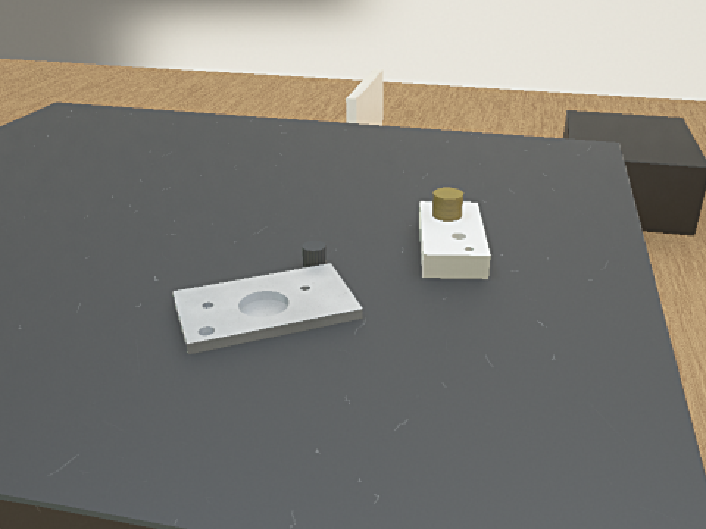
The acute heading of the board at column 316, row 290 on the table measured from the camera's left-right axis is 20 degrees.
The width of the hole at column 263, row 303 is 4.1 cm.
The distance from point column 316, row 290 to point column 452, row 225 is 15.8 cm.
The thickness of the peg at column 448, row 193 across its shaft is 3.0 cm.
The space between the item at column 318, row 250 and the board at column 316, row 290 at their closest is 0.7 cm.
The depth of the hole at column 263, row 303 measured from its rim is 0.8 cm.
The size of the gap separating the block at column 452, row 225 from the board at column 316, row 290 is 7.4 cm.
